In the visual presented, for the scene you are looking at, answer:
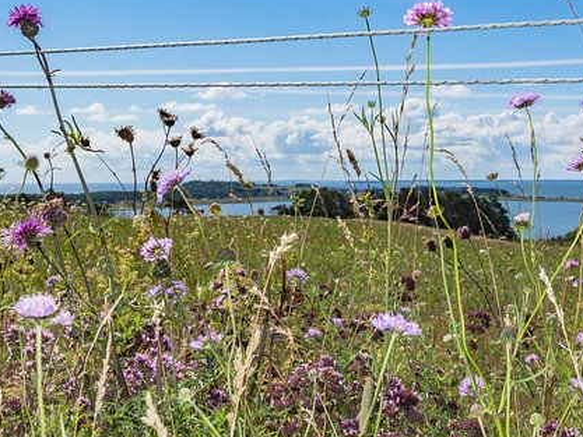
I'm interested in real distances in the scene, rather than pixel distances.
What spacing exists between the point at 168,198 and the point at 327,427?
139cm

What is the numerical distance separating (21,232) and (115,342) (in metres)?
0.44

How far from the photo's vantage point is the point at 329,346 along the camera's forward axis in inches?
122

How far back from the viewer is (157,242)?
2576 millimetres

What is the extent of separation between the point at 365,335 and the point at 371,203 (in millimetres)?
696

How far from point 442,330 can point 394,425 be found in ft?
7.45

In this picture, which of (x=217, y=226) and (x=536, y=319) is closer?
(x=536, y=319)

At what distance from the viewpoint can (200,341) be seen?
7.95ft

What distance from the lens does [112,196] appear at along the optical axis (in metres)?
4.16

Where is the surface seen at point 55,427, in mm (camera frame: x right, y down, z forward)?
(-543, 483, 2118)

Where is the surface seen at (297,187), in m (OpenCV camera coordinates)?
(0.03, -0.13, 3.90)

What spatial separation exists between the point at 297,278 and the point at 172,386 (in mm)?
1101

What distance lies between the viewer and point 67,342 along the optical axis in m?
2.65

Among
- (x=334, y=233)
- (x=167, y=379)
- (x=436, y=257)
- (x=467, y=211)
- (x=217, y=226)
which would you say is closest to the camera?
(x=167, y=379)

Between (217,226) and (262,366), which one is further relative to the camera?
(217,226)

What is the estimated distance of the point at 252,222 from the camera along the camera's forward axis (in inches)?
217

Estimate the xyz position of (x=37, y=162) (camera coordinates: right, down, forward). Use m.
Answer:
(-0.69, -0.15, 2.54)

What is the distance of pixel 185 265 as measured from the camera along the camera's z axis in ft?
13.6

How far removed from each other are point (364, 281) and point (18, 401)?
1.99 metres

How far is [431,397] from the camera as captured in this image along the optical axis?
8.27 feet

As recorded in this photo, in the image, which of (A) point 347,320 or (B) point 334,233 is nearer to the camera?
(A) point 347,320

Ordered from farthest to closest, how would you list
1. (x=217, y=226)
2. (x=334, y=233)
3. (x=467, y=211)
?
(x=334, y=233) → (x=467, y=211) → (x=217, y=226)

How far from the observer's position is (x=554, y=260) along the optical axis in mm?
7717
